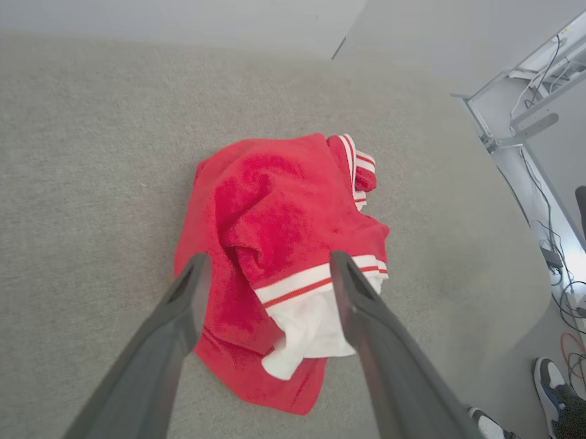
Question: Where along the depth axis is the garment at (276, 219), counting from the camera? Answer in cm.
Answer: Roughly 19.2 centimetres.

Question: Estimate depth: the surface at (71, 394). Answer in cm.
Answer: Roughly 18.3 centimetres.

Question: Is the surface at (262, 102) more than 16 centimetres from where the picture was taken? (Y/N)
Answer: Y.

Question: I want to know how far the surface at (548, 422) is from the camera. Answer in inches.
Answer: Roughly 36.5 inches.

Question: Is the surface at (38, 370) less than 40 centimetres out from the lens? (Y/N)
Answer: Y.

